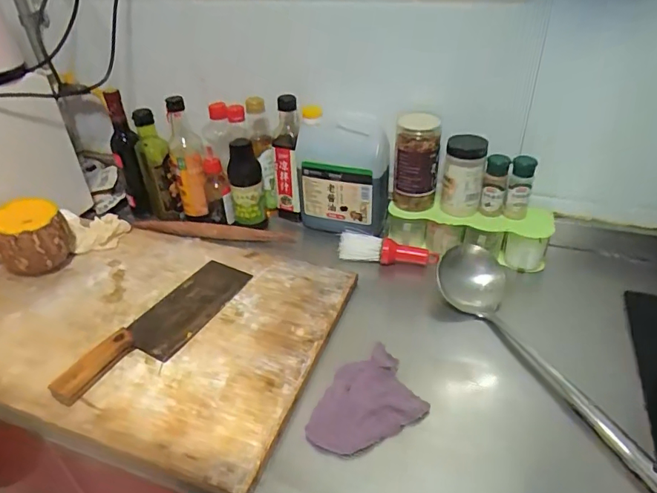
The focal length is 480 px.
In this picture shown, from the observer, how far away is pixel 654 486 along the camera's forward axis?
50.5 centimetres

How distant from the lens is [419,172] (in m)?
0.801

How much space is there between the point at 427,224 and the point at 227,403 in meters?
0.446

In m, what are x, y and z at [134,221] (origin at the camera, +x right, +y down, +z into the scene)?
(-0.401, -0.051, 0.980)

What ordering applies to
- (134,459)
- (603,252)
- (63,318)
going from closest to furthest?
(134,459) < (63,318) < (603,252)

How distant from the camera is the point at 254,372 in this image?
2.124 ft

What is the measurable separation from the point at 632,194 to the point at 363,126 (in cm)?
46.1

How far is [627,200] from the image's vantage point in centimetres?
81.0

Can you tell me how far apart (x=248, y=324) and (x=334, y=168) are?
1.011 ft

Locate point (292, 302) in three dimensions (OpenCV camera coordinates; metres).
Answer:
(-0.057, 0.089, 0.760)

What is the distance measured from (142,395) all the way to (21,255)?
34.3 centimetres

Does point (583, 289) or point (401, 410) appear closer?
point (401, 410)

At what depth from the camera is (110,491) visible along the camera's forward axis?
1.274 m

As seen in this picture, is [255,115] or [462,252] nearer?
[462,252]

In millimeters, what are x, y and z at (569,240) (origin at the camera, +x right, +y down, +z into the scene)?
(415, -10, 832)

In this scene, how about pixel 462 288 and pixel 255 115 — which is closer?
pixel 462 288

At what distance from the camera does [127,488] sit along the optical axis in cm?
127.1

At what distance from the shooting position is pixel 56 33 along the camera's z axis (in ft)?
3.190

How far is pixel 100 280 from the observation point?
0.818 m

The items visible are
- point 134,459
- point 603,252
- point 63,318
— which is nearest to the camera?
point 134,459

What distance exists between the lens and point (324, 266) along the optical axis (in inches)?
32.63

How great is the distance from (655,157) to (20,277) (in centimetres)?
106.7

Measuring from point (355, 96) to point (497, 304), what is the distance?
0.544 m
